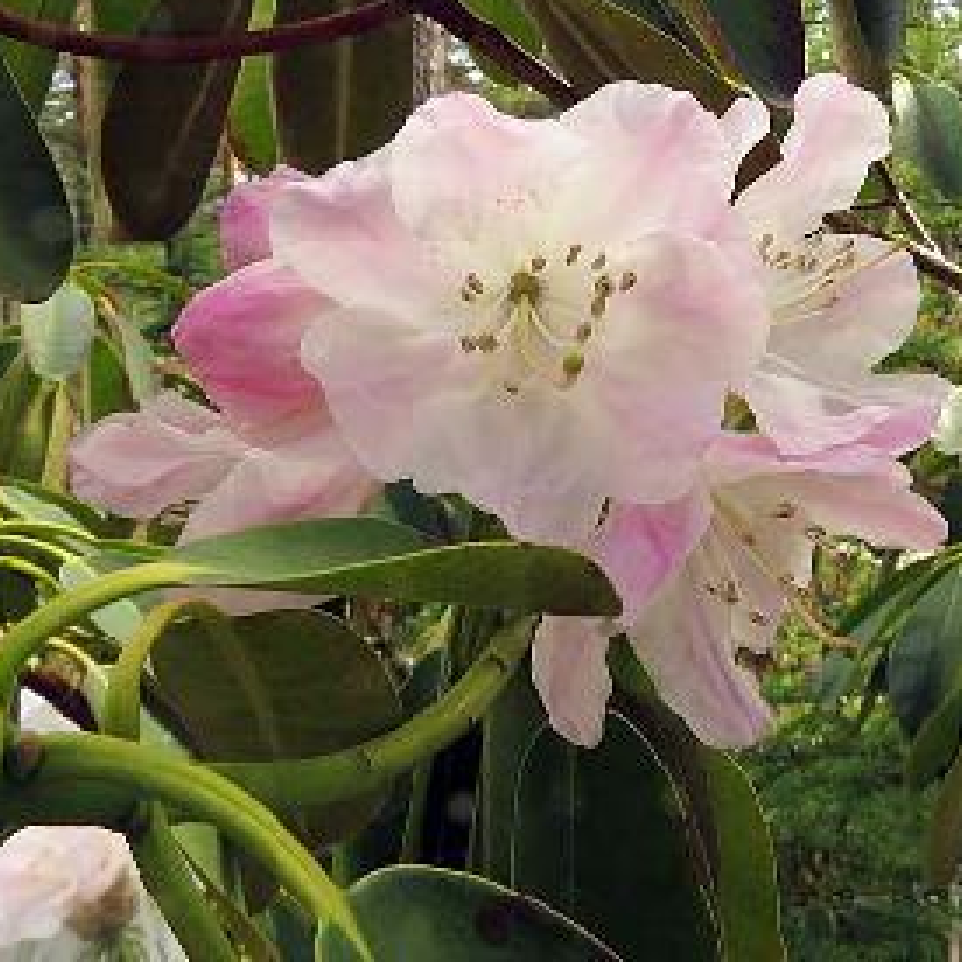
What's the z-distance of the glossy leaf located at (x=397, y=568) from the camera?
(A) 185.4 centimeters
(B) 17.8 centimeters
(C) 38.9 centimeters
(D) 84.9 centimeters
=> (C)
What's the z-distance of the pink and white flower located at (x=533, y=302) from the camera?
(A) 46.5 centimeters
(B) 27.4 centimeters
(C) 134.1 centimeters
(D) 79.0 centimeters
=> (A)
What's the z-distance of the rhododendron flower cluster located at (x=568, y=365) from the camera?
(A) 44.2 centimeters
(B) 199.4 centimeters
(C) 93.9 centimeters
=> (A)
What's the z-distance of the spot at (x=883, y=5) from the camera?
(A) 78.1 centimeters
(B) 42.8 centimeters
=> (A)
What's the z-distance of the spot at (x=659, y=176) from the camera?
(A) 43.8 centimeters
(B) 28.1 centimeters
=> (A)
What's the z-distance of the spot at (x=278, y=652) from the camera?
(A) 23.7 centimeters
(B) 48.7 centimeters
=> (B)
